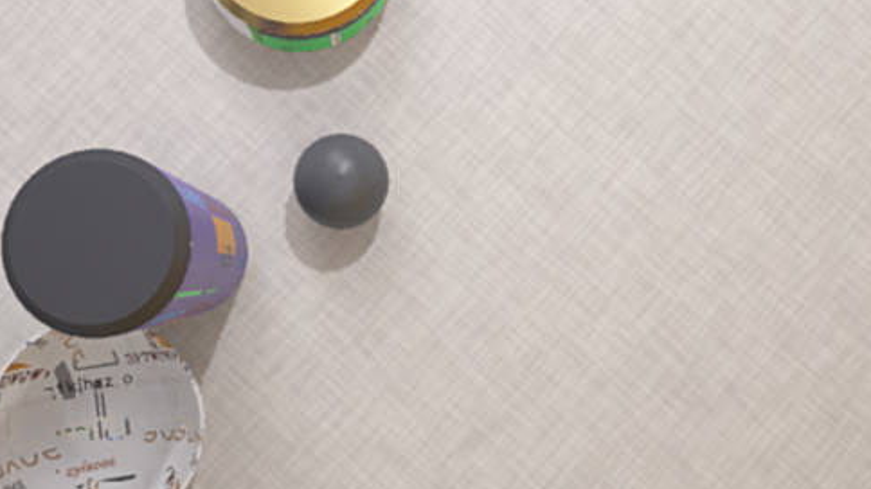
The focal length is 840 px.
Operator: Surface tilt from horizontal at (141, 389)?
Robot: 0°
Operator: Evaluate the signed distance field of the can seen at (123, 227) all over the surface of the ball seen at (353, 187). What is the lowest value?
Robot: 2.6 centimetres
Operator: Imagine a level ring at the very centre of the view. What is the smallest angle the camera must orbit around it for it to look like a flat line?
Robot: 84°
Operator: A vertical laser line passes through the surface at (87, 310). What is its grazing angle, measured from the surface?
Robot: 90°
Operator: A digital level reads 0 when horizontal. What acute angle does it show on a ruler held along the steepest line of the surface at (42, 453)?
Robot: 52°
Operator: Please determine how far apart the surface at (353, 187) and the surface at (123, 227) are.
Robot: 11.6 centimetres
